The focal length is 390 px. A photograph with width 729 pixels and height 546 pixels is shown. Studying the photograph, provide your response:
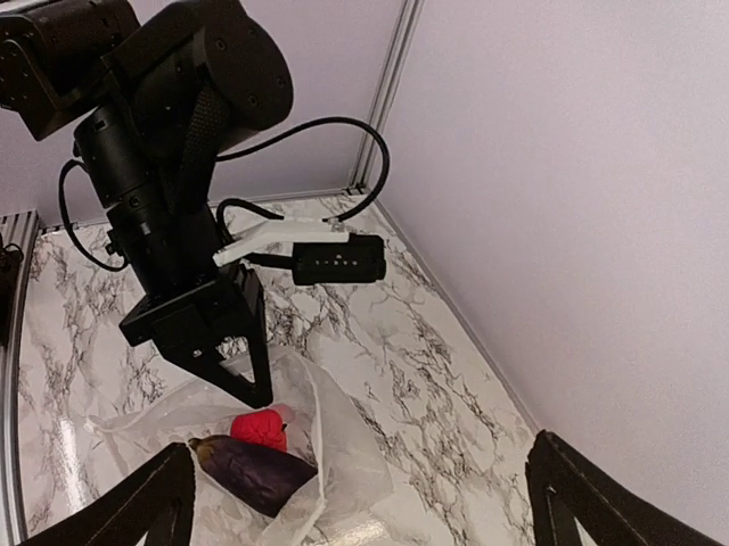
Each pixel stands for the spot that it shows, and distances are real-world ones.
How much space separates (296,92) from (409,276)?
42.1 centimetres

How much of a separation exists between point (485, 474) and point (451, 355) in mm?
202

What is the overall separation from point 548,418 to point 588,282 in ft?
0.75

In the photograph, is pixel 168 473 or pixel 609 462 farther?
pixel 609 462

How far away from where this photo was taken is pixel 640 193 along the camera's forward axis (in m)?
0.38

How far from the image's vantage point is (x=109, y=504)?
0.196 feet

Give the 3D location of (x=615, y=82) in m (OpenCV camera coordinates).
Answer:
(0.320, -0.230, 0.371)

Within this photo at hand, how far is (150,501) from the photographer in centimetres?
7.0

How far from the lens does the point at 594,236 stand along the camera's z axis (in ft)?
1.46

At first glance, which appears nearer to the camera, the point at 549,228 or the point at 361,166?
the point at 549,228

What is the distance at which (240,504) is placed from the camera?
383 mm

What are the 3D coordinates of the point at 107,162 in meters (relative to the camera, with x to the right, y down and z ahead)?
(-0.125, -0.054, 0.166)

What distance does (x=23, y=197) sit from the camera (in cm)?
57.3

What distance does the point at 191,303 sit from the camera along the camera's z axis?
0.17 m

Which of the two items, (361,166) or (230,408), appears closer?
(230,408)

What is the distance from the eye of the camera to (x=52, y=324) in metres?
0.46

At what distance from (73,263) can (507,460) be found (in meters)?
0.76
